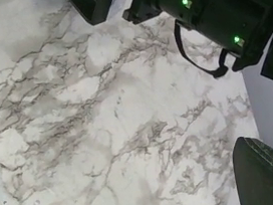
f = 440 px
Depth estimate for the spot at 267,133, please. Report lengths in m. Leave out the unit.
0.910
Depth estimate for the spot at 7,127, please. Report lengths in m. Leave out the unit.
0.435
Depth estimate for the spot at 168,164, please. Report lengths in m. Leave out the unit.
0.633
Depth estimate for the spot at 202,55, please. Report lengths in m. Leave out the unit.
0.761
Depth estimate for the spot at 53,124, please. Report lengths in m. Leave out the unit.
0.482
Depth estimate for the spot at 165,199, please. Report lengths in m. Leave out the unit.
0.612
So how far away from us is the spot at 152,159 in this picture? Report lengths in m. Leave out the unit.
0.607
